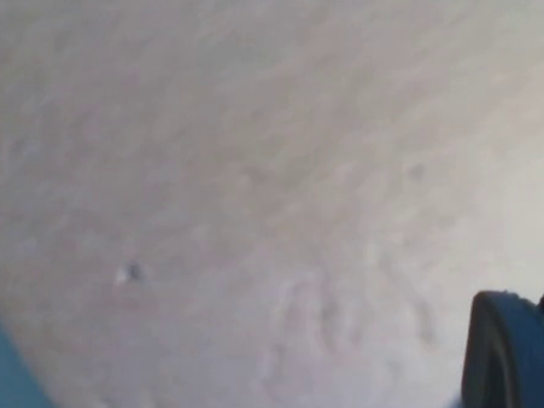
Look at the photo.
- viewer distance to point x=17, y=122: 20 cm.
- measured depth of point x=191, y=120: 23 cm.
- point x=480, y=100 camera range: 31 cm.
